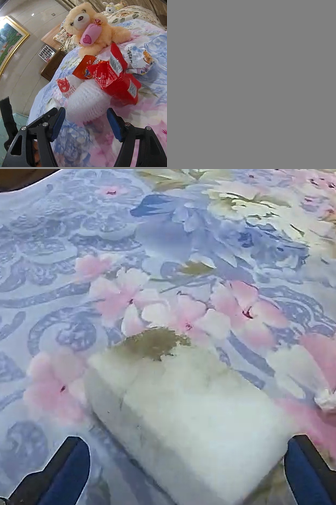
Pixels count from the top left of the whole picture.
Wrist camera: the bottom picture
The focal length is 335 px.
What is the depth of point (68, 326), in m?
0.173
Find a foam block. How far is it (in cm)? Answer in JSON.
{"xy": [195, 421], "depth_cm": 11.5}
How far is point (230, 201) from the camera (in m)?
0.274
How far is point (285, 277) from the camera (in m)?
0.213
